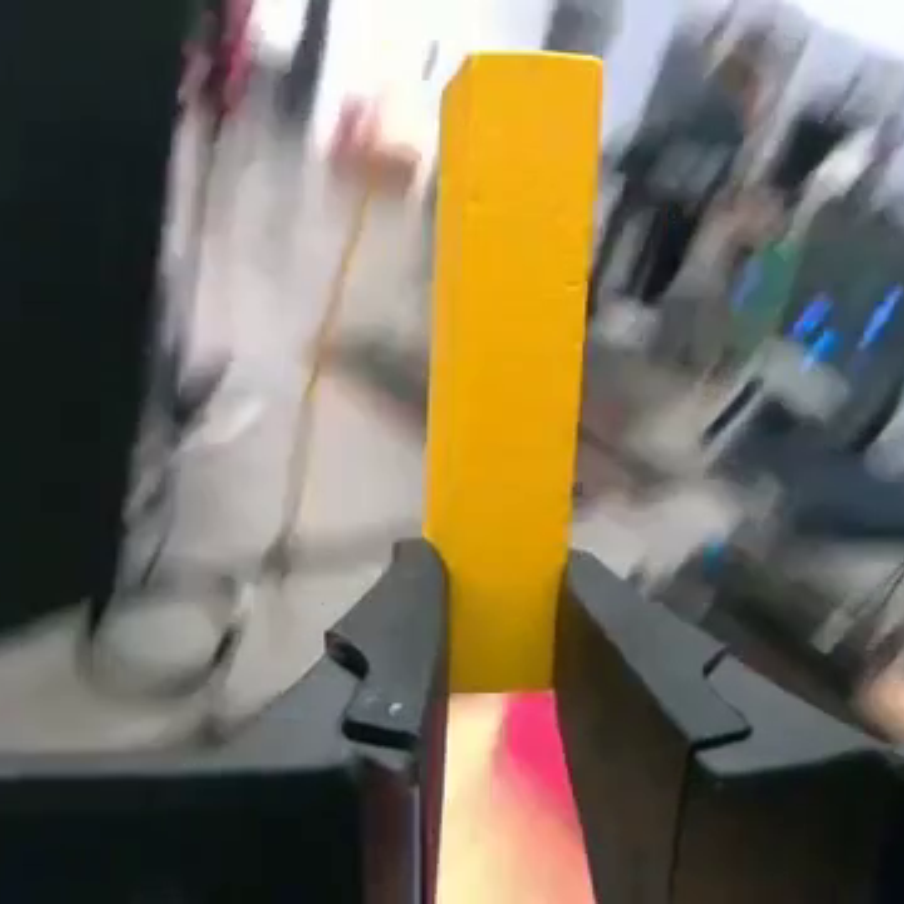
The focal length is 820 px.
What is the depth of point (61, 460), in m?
1.38
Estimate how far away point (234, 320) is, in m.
3.52
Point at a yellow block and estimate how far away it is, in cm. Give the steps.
Pixel: (518, 141)
Endpoints: (491, 688), (525, 54)
Apparent span = sqrt((525 - 491)**2 + (688 - 54)**2) = 635 px
Actual span ~ 7.4 cm
Distance = focal length * actual span / apparent span = 820 * 7.4 / 635 = 9.6 cm
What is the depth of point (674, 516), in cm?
274.4
